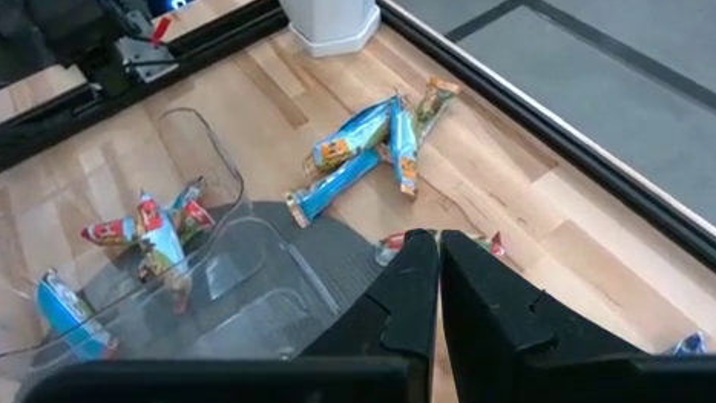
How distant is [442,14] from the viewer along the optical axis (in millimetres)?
2072

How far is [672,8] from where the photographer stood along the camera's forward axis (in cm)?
185.3

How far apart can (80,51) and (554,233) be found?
1.965 feet

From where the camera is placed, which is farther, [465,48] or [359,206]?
[465,48]

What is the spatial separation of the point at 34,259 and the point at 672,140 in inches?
65.34

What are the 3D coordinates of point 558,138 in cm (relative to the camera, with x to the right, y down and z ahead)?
(22.1, -6.9, 53.1)

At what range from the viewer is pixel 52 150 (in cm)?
68.6

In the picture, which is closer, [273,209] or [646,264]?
[646,264]

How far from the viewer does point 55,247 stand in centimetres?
58.7

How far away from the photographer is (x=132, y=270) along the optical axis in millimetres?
545

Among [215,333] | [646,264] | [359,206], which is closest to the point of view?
[646,264]

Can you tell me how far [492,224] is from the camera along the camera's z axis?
0.498 meters

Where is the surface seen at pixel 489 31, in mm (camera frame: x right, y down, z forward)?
(535, -690, 1954)

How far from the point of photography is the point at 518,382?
0.202ft

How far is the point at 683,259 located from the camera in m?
0.438

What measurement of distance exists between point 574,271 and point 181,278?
1.213 feet

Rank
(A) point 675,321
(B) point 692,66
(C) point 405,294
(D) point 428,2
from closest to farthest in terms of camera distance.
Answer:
(C) point 405,294 < (A) point 675,321 < (B) point 692,66 < (D) point 428,2

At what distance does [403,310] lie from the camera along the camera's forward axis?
0.071 m

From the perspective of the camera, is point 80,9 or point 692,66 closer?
point 80,9

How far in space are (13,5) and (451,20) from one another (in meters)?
2.107

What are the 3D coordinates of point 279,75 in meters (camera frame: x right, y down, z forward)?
(-0.107, -0.174, 0.694)

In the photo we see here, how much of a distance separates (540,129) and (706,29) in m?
1.744

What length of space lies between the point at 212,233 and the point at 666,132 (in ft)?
5.001
